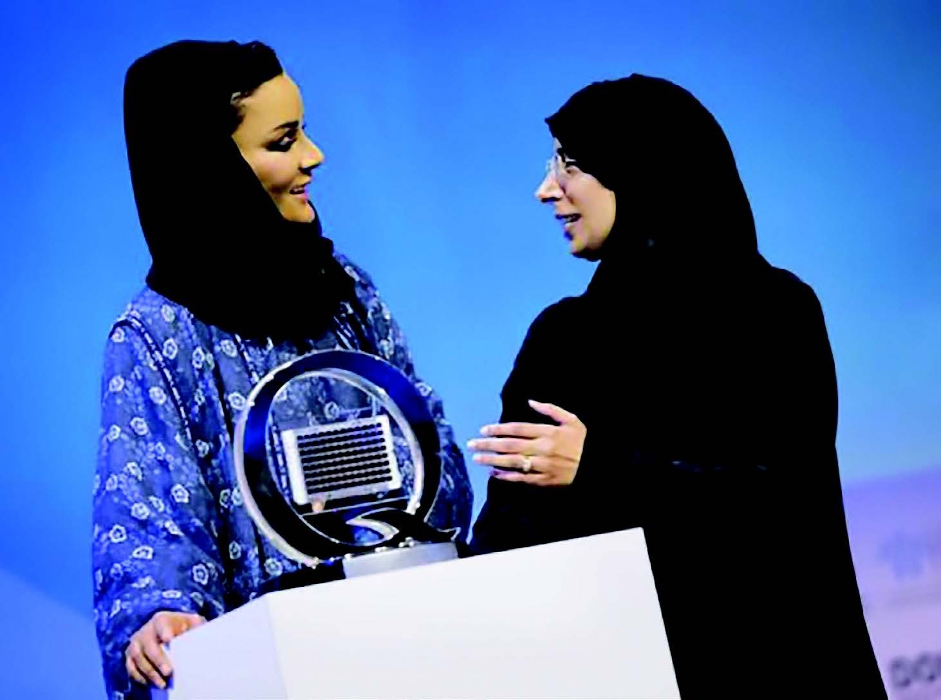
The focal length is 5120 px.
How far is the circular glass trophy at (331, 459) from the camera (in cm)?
595.5
